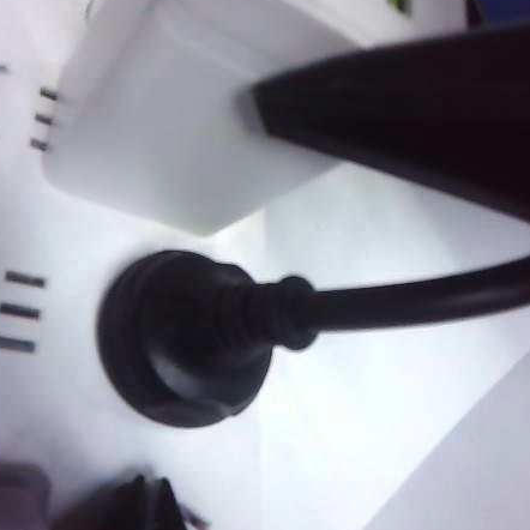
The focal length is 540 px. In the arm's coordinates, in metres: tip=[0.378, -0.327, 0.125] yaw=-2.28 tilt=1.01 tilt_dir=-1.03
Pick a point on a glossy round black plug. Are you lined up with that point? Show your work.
Glossy round black plug: pixel (175, 338)
Where the gripper would land, going straight down: (133, 490)
Gap right in the image ≈ 0.000 m
Gap up in the image ≈ 0.025 m
Image right, in the arm's axes = (cos(yaw), sin(yaw)) = (cos(-2.28), sin(-2.28)) = (-0.651, -0.759)
Image up, in the arm's axes = (-sin(yaw), cos(yaw)) = (0.759, -0.651)
Move = gap right × image right + gap up × image up = 0.000 × (-0.651, -0.759) + 0.025 × (0.759, -0.651) = (0.019, -0.016) m
New position = tip + move = (0.378, -0.327) + (0.019, -0.016) = (0.397, -0.343) m
Distance to move = √(0.019² + (-0.016)²) = 0.025 m
Lined up (within 0.02 m)? 0.025 ≥ 0.02, so no
